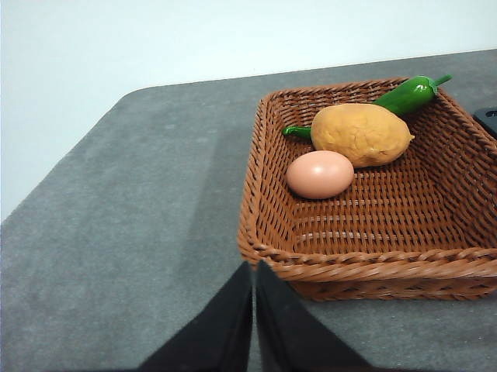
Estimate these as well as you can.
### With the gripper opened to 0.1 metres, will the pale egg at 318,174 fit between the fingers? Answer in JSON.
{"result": true}

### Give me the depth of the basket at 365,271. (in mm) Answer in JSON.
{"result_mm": 189}

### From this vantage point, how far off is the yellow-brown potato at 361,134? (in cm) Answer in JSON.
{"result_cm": 32.1}

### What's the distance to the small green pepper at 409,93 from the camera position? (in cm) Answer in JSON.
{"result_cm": 36.2}

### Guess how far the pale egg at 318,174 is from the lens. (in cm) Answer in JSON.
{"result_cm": 30.3}

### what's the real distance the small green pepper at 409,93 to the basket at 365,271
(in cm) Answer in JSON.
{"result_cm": 24.5}

